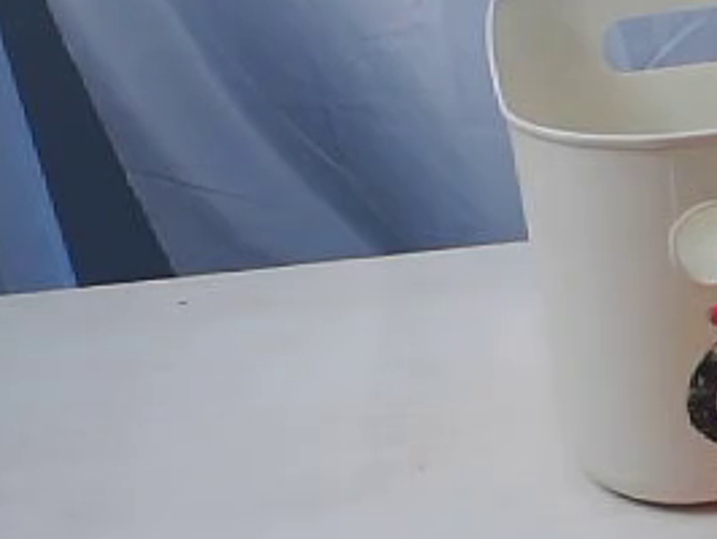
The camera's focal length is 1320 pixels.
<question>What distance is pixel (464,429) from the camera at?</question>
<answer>53.3cm.</answer>
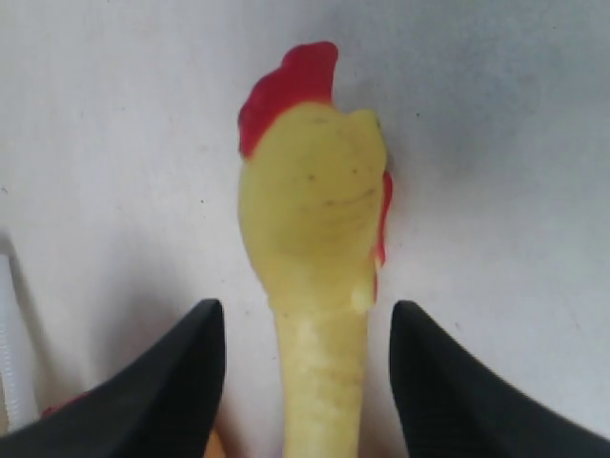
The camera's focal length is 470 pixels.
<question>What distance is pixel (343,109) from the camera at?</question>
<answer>16.4cm.</answer>
